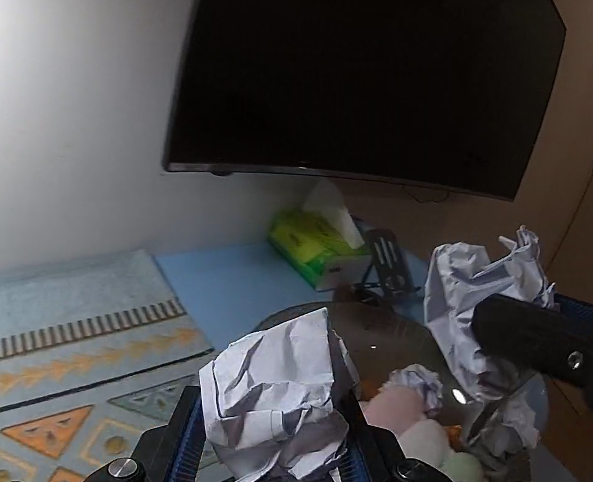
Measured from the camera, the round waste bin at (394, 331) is 382mm away.
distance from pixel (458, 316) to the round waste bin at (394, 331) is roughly 249mm
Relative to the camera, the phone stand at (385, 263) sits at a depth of 482mm.
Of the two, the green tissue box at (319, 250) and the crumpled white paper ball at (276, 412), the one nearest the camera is the crumpled white paper ball.
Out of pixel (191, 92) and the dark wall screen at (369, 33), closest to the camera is pixel (191, 92).
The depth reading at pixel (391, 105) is 475mm.
